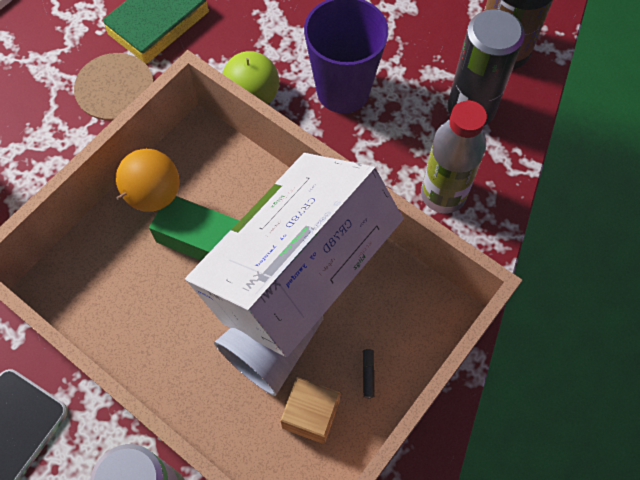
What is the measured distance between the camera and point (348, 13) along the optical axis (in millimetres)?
789

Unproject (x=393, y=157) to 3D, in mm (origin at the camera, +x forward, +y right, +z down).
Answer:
(819, 78, -87)

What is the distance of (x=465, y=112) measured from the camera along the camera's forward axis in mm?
669

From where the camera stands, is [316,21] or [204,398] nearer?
[204,398]

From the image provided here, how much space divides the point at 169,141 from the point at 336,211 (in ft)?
0.886

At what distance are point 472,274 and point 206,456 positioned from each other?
0.293 meters

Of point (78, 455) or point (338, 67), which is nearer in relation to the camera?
point (78, 455)

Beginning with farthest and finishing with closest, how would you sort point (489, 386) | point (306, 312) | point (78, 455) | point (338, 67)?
point (489, 386)
point (338, 67)
point (78, 455)
point (306, 312)

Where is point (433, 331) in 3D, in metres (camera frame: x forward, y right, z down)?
(0.739, 0.109, 0.088)

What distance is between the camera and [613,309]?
5.496 feet

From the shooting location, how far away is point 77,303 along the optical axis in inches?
29.52

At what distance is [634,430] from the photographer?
157.1 cm

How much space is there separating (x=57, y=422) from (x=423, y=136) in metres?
0.464

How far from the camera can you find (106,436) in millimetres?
702

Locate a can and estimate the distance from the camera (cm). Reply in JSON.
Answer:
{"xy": [487, 60], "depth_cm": 72.3}

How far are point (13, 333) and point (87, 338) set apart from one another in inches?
2.86

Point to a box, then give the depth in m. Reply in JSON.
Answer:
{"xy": [297, 250], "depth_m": 0.619}

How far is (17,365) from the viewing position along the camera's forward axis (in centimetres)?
72.8

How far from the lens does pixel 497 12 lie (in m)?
0.729
